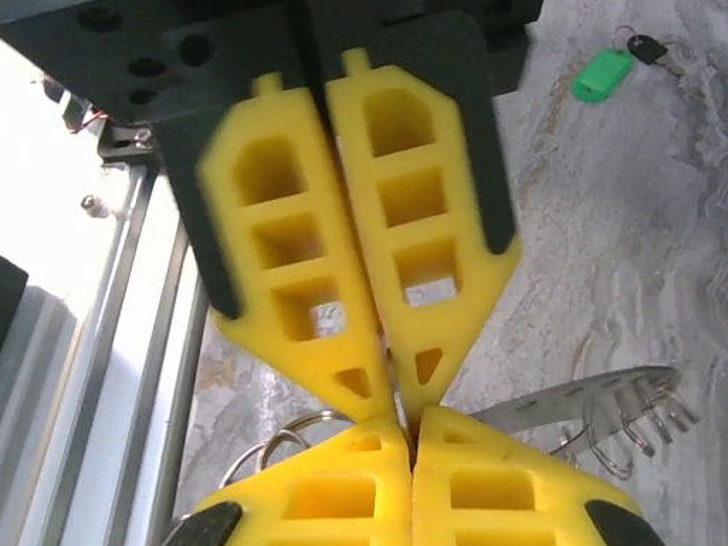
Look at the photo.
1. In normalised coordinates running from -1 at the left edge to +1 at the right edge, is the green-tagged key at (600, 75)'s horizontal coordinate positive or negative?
positive
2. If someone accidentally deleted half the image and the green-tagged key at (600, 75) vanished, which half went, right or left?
right
